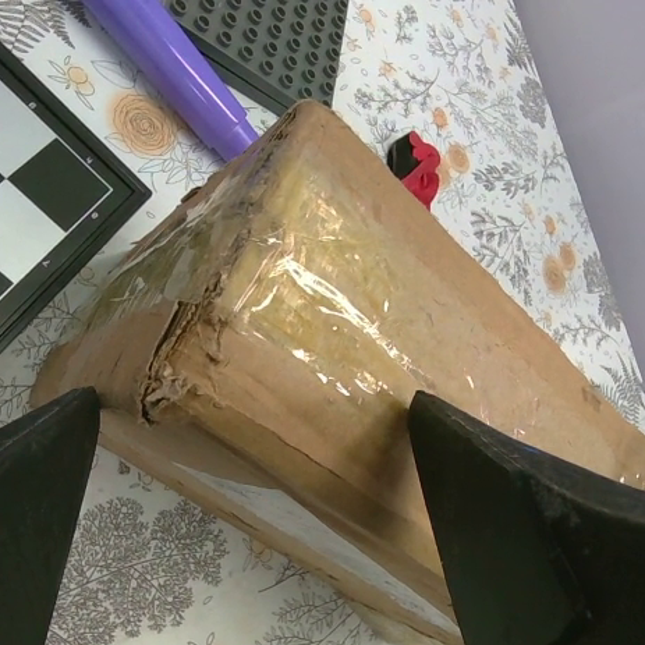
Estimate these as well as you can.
Tell me how much farther the gripper must advance to line up with the purple marker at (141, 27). Measure in inches. Roughly is fine.
9
For this frame, decide whether the end effector is aligned with the purple marker to within 2 inches. Answer yes or no.
No.
